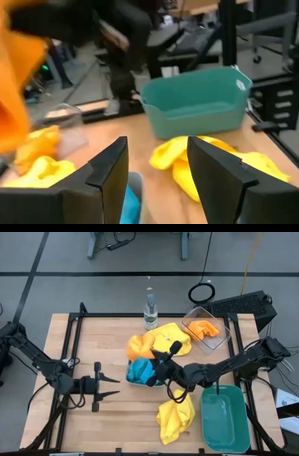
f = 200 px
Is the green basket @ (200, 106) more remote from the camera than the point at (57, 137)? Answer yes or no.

yes

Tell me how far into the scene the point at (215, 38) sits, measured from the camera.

625 millimetres

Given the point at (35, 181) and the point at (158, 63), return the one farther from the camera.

the point at (158, 63)

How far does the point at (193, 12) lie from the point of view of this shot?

2075 millimetres

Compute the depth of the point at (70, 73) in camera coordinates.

4852 millimetres

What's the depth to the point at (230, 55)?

627 millimetres

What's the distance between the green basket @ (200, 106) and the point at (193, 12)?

1746 millimetres

